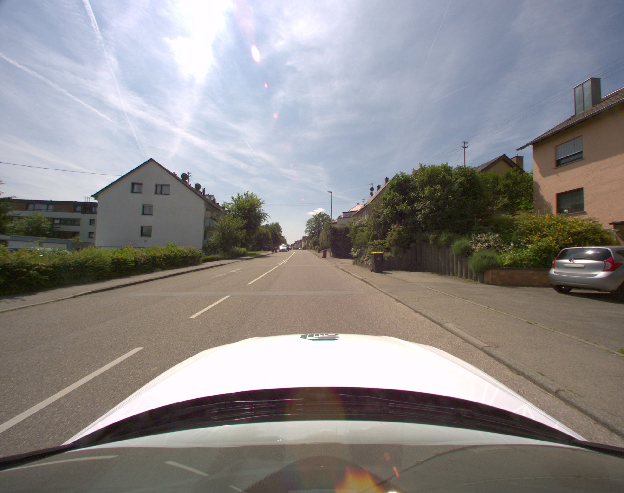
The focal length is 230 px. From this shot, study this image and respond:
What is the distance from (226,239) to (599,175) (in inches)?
1113

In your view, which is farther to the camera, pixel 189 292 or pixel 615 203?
pixel 615 203

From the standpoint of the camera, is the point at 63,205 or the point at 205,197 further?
the point at 63,205

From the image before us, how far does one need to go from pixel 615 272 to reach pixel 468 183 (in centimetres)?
774

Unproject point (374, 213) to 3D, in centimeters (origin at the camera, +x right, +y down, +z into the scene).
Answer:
(418, -221, 1668)

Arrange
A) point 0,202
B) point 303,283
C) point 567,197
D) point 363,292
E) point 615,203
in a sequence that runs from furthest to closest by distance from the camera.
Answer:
point 0,202 > point 567,197 > point 615,203 > point 303,283 > point 363,292

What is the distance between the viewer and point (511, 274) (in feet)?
29.2

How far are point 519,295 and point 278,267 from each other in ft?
42.9

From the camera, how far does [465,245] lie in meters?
10.1

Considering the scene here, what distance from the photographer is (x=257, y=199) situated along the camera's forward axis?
33549mm

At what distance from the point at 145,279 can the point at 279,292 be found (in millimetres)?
6949

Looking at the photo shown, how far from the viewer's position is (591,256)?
271 inches

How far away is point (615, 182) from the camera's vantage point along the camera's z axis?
11.1 meters

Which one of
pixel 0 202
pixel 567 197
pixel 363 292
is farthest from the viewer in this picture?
pixel 0 202

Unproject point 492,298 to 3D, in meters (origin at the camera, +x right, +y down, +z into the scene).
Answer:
(4.61, 1.39, 6.12)

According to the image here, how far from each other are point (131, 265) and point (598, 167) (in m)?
23.5

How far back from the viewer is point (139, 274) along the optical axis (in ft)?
37.7

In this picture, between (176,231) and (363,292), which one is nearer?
(363,292)

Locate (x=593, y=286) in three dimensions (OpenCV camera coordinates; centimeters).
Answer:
(759, 113, 640)

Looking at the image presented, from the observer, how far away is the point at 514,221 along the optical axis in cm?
1149

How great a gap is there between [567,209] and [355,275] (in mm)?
12733

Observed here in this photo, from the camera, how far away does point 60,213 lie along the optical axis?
169 ft

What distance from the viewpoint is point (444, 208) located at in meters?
11.7
